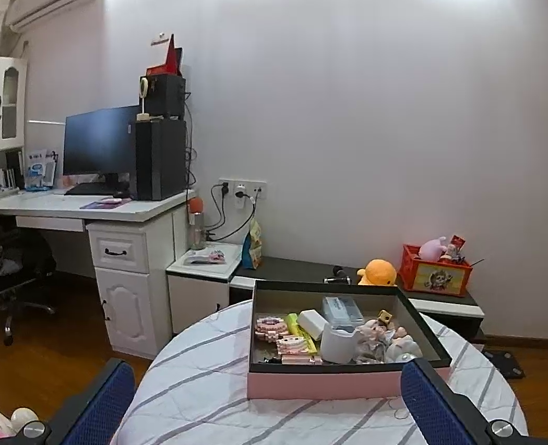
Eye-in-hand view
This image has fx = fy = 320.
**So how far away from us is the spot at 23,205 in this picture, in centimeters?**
134.7 cm

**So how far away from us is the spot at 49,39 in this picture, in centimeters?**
159.5 cm

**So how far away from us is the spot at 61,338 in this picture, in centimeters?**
138.7 cm

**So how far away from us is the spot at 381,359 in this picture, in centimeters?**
43.4 cm

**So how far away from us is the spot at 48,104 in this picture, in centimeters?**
170.8 cm

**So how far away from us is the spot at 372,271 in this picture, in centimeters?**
133.9 cm

